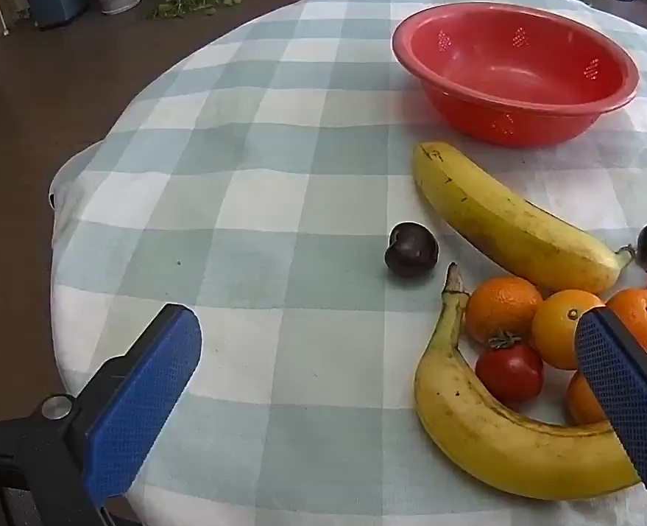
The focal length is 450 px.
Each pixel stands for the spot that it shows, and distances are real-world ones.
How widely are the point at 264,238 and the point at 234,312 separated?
0.183ft

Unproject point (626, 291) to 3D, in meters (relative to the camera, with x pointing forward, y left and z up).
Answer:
(0.189, -0.146, -0.020)

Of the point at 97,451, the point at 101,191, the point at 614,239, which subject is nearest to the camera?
the point at 97,451

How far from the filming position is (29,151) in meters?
1.305

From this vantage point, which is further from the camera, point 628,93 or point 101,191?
point 101,191

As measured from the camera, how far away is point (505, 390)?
183 millimetres

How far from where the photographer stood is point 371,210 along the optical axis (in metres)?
0.294

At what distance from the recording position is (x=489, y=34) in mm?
382

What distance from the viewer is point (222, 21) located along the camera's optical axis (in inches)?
65.55

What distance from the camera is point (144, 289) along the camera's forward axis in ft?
0.900

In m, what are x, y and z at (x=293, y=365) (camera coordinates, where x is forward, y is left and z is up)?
(0.235, 0.017, -0.054)

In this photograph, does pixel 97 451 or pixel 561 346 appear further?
pixel 561 346

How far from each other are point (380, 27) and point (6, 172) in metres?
1.409

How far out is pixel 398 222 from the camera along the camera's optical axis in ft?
0.934

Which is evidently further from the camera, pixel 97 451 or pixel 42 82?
pixel 42 82

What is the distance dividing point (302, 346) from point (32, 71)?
2.199 meters

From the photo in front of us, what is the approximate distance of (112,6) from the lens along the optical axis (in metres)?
1.938

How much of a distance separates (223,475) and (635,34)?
2.043 feet

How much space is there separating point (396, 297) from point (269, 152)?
158mm

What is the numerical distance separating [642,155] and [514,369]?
241 mm

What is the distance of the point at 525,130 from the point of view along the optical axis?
11.26 inches

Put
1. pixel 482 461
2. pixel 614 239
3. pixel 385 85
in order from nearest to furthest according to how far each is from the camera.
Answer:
1. pixel 482 461
2. pixel 614 239
3. pixel 385 85

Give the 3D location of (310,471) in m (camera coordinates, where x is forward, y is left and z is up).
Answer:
(0.199, 0.009, -0.098)
